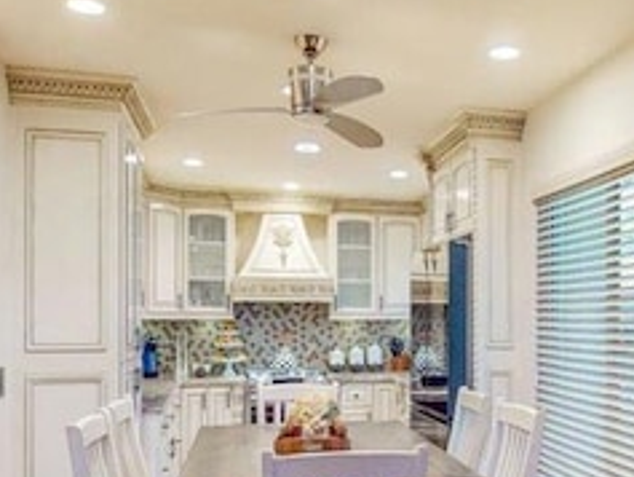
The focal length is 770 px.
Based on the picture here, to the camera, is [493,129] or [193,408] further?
[193,408]

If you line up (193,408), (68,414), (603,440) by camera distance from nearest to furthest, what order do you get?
(603,440) → (68,414) → (193,408)

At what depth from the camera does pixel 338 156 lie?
17.4ft

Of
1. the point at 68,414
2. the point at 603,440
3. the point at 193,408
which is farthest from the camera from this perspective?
the point at 193,408

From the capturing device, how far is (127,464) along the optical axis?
298cm

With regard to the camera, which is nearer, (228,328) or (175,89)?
(175,89)

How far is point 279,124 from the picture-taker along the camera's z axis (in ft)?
14.8

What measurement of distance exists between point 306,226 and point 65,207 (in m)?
3.44

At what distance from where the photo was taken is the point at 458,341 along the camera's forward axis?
4.49 meters

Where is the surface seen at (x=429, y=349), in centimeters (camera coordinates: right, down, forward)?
(104, 101, 682)

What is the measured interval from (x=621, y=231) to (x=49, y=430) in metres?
2.68

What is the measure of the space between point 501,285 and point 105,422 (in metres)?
2.18

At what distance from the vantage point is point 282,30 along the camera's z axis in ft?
10.2

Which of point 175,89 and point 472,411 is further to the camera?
point 175,89

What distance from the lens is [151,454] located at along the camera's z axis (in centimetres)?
536

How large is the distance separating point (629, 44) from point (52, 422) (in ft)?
9.82

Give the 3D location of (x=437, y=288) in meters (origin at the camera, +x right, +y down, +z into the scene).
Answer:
(1.03, 0.42, 6.36)

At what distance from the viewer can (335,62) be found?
3.44 meters

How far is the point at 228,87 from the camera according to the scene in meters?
3.89

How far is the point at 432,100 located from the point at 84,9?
1680mm

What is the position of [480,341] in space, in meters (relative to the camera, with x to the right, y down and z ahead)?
(0.88, 0.55, 4.00)

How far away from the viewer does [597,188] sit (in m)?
3.23

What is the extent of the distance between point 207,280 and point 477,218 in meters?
3.43
